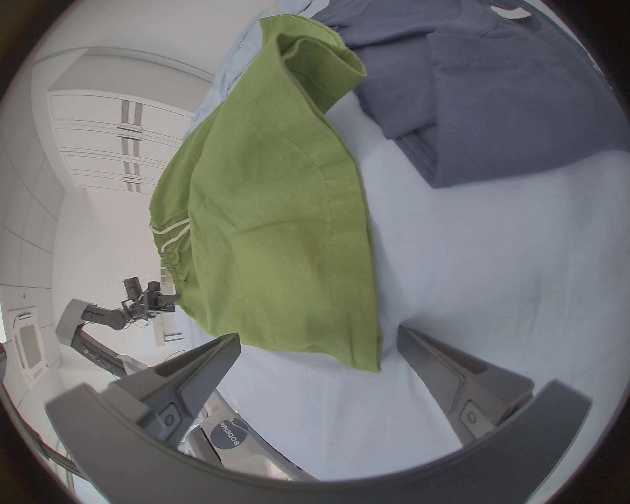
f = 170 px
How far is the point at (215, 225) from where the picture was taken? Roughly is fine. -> approximately 159 millimetres
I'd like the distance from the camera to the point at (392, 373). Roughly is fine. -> approximately 70 millimetres
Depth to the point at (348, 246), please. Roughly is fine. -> approximately 89 millimetres
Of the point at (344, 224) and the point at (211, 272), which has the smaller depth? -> the point at (344, 224)
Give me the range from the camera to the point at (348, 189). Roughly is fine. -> approximately 89 millimetres
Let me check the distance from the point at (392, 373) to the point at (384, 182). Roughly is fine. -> approximately 97 millimetres
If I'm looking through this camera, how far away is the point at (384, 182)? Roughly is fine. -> approximately 80 millimetres
